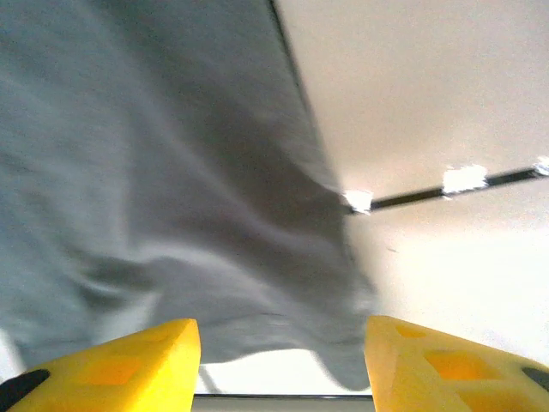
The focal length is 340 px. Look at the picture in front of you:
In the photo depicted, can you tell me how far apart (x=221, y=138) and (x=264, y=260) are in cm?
5.2

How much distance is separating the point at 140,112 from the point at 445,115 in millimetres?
103

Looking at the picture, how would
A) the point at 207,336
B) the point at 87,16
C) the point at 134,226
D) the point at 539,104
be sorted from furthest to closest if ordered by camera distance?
the point at 207,336 > the point at 134,226 > the point at 87,16 > the point at 539,104

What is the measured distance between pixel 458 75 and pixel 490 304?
3.25 inches

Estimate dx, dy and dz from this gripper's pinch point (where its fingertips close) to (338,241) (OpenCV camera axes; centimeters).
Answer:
(2.2, -2.2, 3.4)

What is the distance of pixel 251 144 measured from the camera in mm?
119

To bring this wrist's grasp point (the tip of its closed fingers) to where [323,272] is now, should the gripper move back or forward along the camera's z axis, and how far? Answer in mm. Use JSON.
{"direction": "forward", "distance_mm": 42}

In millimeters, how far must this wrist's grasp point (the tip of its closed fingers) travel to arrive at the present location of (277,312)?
60

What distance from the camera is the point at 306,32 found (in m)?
0.098

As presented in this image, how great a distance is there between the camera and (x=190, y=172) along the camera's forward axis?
0.427 feet

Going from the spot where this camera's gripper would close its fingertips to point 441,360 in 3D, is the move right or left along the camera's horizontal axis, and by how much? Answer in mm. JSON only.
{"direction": "right", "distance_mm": 33}

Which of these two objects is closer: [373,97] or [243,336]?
[373,97]

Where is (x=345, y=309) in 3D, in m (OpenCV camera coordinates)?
(0.030, 0.042, 0.141)

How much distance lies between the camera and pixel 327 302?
0.142 m

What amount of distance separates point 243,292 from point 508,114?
0.384ft

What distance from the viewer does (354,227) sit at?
12.3cm

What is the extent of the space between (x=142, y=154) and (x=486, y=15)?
0.389 ft

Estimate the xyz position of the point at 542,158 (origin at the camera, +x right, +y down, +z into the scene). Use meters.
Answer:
(0.078, -0.015, 0.097)

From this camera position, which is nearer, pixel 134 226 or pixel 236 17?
pixel 236 17

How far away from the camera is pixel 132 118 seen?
0.126 m

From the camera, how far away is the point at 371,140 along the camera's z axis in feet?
0.353

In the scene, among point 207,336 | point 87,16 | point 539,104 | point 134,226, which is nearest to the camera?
point 539,104

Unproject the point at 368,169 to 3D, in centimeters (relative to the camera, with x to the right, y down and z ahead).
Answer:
(3.1, -1.3, 11.2)

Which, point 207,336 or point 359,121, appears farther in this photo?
point 207,336

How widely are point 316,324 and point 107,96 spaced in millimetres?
124

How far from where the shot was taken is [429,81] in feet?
0.315

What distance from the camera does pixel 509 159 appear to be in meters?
0.100
